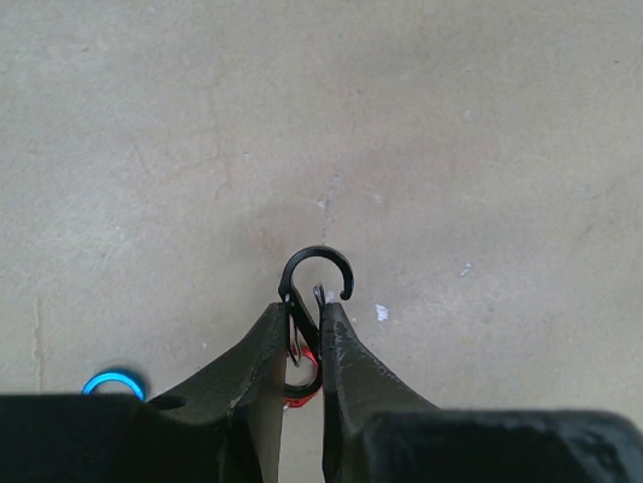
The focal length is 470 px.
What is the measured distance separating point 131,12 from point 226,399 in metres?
0.136

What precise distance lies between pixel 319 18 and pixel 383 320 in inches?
4.44

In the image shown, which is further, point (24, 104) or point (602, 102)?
point (602, 102)

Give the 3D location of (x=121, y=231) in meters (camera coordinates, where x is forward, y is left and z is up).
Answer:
(0.165, 0.070, 0.003)

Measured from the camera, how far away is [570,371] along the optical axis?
0.643 ft

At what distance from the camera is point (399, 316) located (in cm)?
18.2

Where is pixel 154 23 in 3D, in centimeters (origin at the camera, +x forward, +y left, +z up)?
(15.5, 5.5, 7.3)

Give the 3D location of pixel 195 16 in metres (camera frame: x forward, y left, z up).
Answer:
(0.156, 0.042, 0.076)

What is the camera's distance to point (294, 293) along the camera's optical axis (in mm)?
148

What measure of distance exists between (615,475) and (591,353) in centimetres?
19.3

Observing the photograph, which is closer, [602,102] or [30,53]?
[30,53]

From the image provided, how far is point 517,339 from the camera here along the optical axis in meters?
0.190

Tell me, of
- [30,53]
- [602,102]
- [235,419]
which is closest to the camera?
[235,419]

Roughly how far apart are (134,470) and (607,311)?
0.207 m

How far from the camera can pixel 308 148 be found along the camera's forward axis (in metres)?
0.168

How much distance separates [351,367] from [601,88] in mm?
158

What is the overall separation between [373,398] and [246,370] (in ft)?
0.089

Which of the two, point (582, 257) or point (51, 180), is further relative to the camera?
point (582, 257)

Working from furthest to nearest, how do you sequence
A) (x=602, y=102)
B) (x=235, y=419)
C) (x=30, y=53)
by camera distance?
1. (x=602, y=102)
2. (x=30, y=53)
3. (x=235, y=419)

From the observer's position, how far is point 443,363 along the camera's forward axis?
188 mm

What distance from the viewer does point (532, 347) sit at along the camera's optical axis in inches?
7.55

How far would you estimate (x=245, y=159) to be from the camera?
0.166 meters

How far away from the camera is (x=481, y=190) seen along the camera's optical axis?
17.8 centimetres
